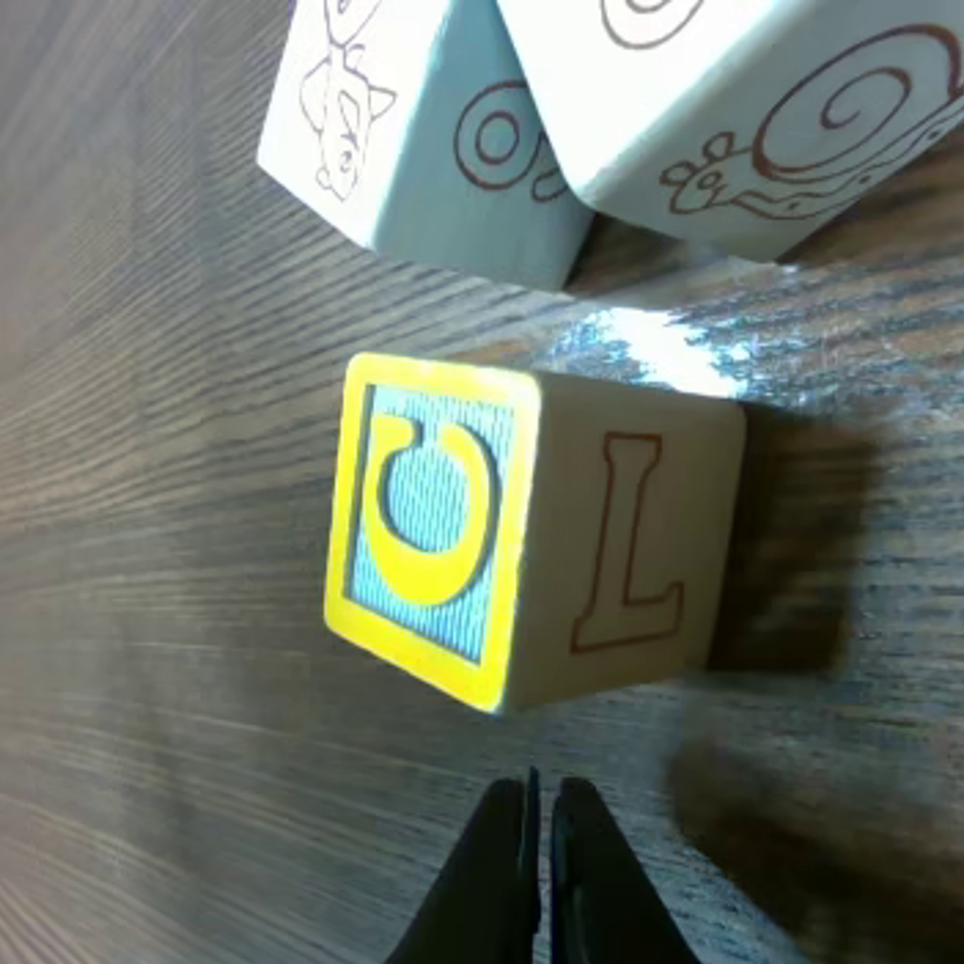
Edge to edge, how wide is the yellow-faced cube at pixel (536, 484)?

Approx. 28 mm.

Check the length of the yellow-faced cube at pixel (536, 484).

Approx. 40 mm.

